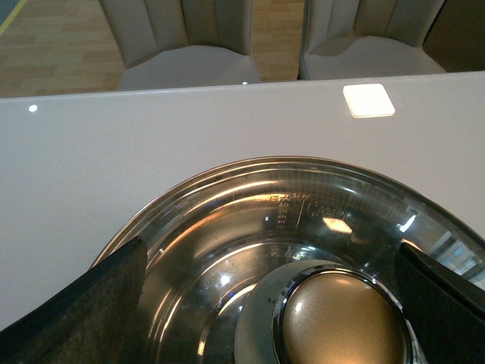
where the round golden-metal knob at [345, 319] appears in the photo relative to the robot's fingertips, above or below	below
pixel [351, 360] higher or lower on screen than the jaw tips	lower
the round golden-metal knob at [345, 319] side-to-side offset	23 mm right
